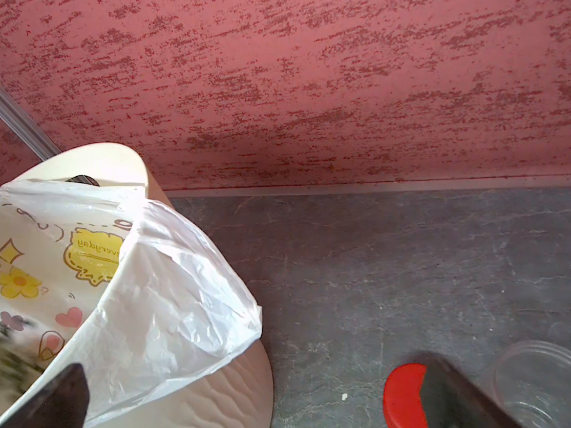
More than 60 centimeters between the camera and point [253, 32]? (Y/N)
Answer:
N
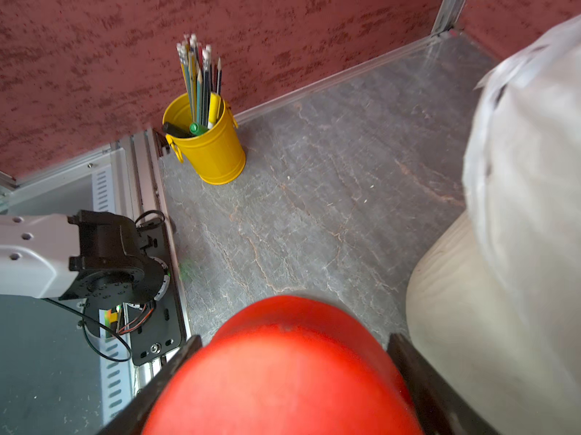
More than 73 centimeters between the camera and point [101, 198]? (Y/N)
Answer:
N
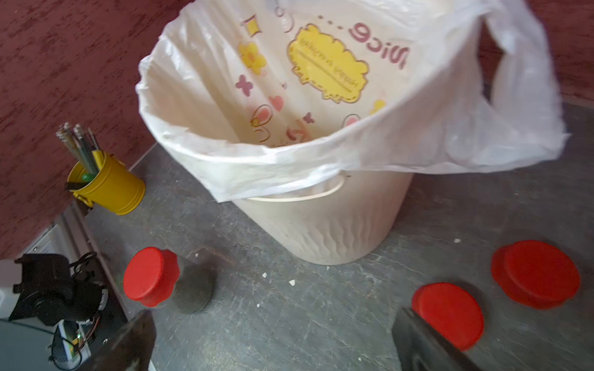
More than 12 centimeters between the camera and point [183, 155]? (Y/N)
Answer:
Y
